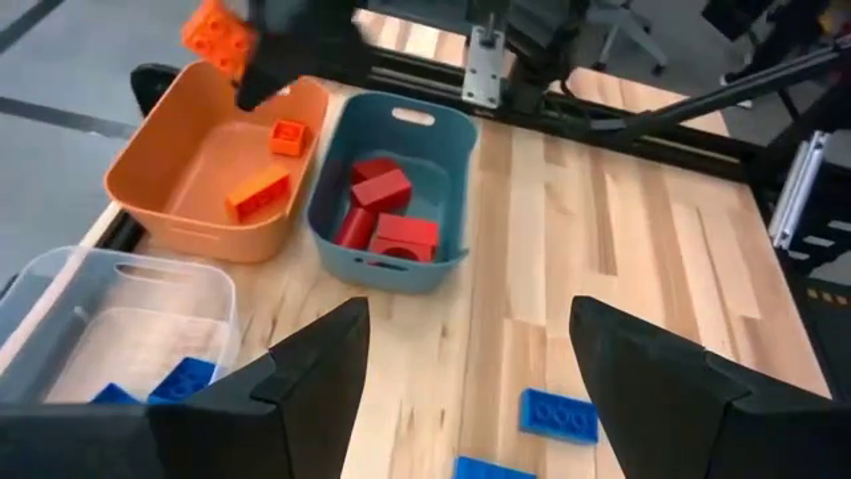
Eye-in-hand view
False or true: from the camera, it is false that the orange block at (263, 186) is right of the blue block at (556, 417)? true
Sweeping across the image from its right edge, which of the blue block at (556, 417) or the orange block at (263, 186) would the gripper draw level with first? the blue block
